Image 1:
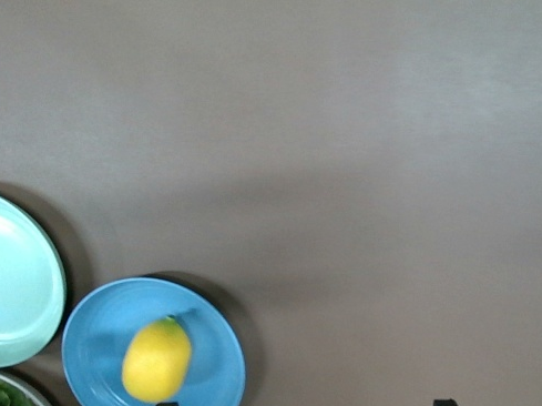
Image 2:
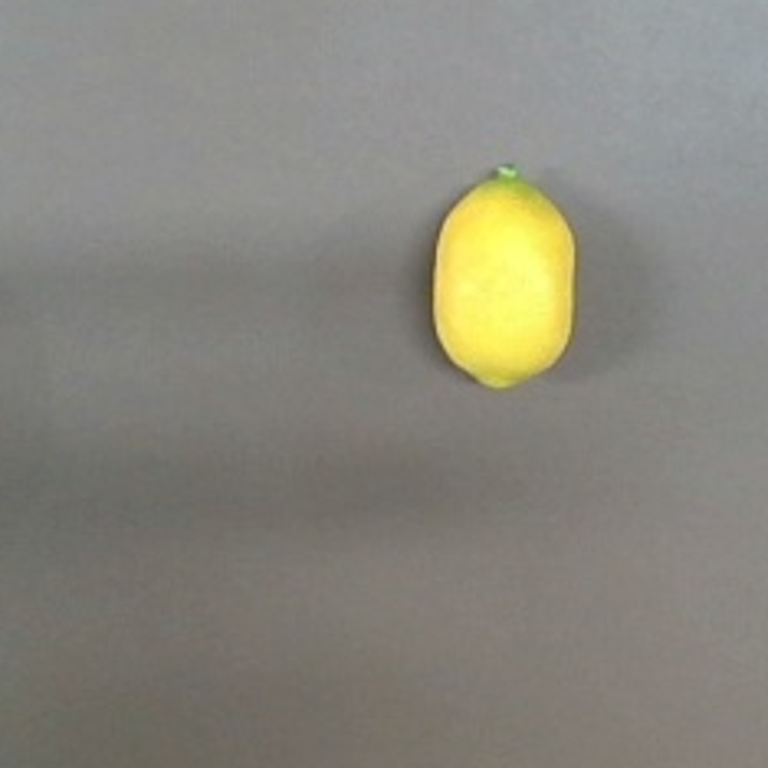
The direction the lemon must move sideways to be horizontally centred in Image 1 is right.
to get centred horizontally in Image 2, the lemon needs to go left.
